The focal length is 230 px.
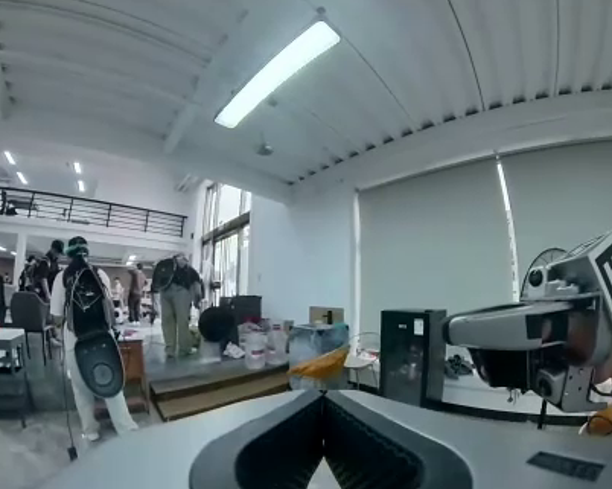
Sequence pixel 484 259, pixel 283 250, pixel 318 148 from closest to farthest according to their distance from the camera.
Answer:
pixel 484 259 → pixel 318 148 → pixel 283 250

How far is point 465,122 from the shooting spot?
1982 mm

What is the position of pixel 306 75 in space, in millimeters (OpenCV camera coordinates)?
(-16, -1470, 1771)

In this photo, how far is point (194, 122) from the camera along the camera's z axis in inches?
91.80

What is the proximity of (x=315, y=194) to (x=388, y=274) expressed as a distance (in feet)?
5.55

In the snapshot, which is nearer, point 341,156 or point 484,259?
point 484,259

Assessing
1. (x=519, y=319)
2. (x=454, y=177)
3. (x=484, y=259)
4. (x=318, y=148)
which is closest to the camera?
(x=519, y=319)

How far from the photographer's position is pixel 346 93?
6.409ft

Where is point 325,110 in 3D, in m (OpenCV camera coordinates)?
(0.176, -1.384, 2.199)

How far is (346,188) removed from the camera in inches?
124.28

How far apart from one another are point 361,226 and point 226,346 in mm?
2727

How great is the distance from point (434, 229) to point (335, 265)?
137.9 cm

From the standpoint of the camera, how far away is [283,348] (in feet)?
10.57

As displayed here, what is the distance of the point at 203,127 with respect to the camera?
2.42 m

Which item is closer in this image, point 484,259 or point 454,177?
point 484,259

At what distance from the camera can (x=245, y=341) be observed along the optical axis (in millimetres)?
3059

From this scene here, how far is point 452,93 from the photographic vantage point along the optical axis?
1.72 meters

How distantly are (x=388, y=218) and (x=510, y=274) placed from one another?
156.1 cm

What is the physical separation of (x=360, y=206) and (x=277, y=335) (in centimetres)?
224.7

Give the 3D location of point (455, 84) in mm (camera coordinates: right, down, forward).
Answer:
(1301, -1481, 1604)

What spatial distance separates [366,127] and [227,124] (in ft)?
4.83

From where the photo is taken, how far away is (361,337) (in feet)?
9.20

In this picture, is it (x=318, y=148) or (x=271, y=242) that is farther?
(x=271, y=242)
